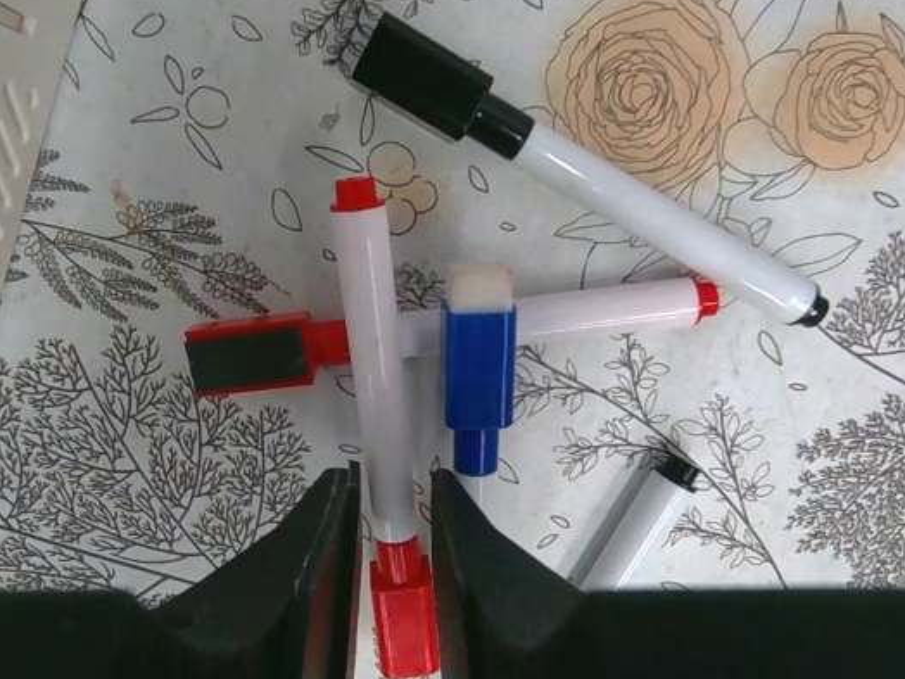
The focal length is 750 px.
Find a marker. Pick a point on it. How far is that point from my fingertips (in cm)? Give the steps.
Where the fingertips would meet: at (391, 476), depth ~ 14.9 cm
Marker: at (446, 99), depth ~ 13.3 cm
Forward = object depth - fingertip depth = 13.3 - 14.9 = -1.6 cm
Right of the fingertips ~ 1.0 cm
Down from the fingertips ~ -7.0 cm
Total distance = sqrt(forward**2 + right**2 + down**2) = sqrt((-1.6)**2 + 1.0**2 + (-7.0)**2) = 7.2 cm
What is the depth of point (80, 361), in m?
0.153
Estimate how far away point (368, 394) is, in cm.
13.9
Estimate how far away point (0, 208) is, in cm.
13.6
